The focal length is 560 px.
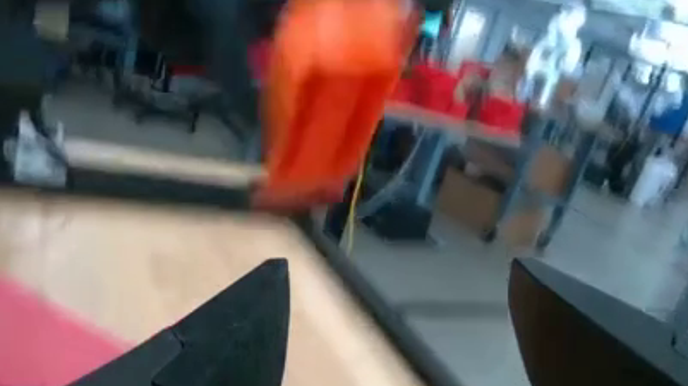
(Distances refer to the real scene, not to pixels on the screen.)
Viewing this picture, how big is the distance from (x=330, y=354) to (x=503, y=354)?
211.1 centimetres

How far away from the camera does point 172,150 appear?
345.7cm

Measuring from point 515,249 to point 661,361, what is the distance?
155.61 inches

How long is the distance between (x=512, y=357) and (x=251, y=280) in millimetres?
2515

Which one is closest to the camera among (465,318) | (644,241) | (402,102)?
(465,318)

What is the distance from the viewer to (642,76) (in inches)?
180.75

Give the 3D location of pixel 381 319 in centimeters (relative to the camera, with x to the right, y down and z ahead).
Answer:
(3.7, 12.6, 55.2)

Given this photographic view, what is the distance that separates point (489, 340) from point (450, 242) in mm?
1153

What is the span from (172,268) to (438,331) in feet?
6.623

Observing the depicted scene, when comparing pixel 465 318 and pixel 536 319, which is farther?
pixel 465 318

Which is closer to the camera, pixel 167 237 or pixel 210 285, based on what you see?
pixel 210 285

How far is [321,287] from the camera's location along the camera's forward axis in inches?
23.56

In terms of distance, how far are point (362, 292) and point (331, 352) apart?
0.110 metres

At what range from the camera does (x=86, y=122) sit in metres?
3.448

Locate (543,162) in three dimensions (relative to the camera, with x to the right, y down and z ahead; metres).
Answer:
(1.330, -0.206, 3.700)

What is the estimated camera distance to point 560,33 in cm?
327.8

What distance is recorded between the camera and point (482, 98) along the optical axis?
10.151 feet

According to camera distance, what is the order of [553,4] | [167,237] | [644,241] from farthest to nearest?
[644,241] → [553,4] → [167,237]

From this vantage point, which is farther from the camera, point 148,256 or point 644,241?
point 644,241

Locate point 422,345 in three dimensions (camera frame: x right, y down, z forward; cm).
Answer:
(7.3, 14.1, 51.6)

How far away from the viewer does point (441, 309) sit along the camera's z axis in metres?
2.634

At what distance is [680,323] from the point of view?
7.892 ft

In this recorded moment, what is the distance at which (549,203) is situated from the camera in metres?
3.893
